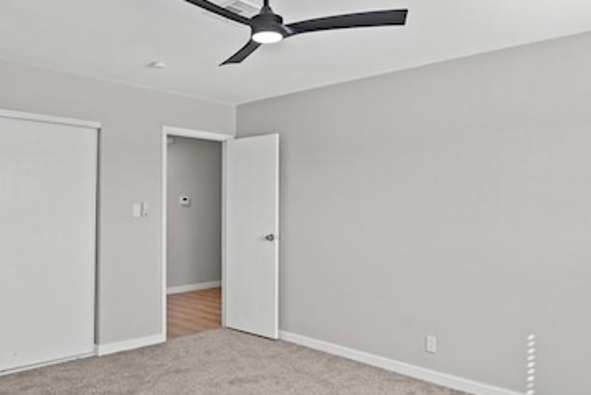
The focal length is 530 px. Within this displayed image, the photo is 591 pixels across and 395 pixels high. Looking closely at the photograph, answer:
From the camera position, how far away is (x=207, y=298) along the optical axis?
23.8ft

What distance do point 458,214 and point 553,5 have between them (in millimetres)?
1528

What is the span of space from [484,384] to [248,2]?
294 centimetres

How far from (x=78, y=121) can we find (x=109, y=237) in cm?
102

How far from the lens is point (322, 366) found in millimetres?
4258

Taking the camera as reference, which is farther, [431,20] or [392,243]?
[392,243]

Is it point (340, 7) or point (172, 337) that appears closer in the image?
point (340, 7)

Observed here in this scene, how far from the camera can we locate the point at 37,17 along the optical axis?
3159 mm

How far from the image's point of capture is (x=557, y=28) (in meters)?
3.19

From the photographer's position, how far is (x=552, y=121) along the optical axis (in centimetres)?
335

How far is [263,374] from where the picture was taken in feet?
13.3

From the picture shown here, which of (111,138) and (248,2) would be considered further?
(111,138)

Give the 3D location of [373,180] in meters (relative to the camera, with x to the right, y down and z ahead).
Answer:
(0.66, -0.13, 4.36)

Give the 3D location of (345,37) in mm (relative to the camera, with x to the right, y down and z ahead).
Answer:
(330, -1036, 3423)

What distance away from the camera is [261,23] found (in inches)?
97.5

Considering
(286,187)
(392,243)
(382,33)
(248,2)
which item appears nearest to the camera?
(248,2)

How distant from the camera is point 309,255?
4.88 metres

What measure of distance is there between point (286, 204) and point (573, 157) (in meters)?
2.63

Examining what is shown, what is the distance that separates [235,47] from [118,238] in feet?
6.96

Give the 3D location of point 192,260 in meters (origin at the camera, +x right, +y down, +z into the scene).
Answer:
(-1.54, 0.95, 7.90)

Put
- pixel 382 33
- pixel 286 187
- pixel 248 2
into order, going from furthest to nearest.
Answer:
pixel 286 187 → pixel 382 33 → pixel 248 2

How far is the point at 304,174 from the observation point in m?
4.95

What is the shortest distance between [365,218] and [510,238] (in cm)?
125
